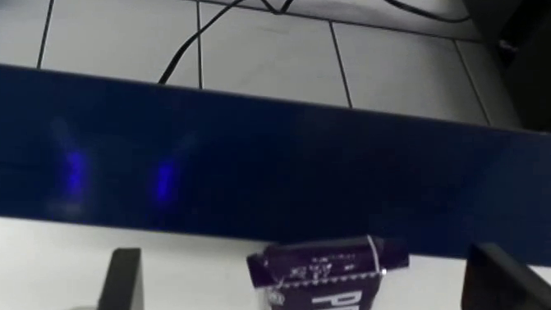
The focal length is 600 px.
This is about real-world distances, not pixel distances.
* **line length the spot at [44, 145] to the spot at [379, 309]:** 14.7 centimetres
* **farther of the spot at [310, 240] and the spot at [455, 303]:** the spot at [455, 303]
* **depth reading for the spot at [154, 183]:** 21.0 centimetres
